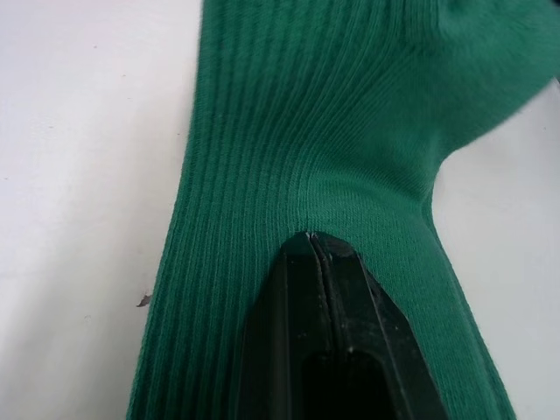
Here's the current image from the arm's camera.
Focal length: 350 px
Seen from the camera, point column 413, row 184 lies at a depth of 0.112 metres.
Looking through the camera, point column 402, row 133 is about 0.107 metres away.
Checking point column 388, row 37 against point column 430, row 223, the one with less depth is point column 388, row 37.
The range from the camera to point column 224, row 296 is 0.080 metres.
Seen from the camera, point column 248, row 104 lies at a depth of 0.092 metres.
